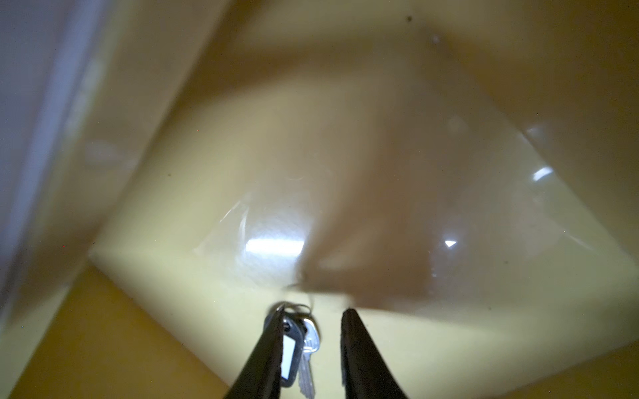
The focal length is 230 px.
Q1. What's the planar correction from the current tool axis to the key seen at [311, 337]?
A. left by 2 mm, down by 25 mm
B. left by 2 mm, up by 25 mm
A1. A. left by 2 mm, down by 25 mm

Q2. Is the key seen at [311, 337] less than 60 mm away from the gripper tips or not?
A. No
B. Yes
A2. B. Yes

